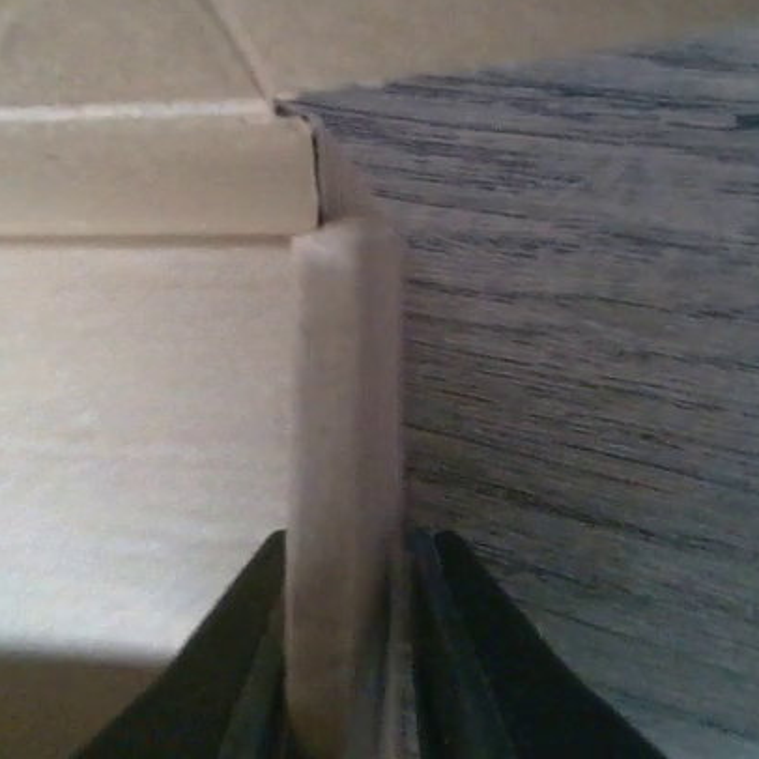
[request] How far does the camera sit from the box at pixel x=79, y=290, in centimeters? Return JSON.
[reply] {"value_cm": 11.3}
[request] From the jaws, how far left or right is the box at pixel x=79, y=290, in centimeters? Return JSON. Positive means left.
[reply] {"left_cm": 4.4}
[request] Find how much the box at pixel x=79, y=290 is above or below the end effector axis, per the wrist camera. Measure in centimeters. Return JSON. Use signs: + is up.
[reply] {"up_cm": 2.6}
